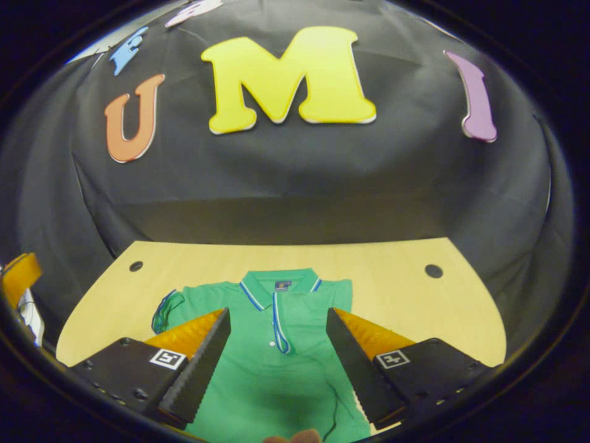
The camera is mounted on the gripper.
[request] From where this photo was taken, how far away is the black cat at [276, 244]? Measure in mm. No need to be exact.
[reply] Not in view.
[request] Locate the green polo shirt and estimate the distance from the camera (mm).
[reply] [277, 363], 229mm
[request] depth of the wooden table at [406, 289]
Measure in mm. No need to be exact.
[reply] 365mm.
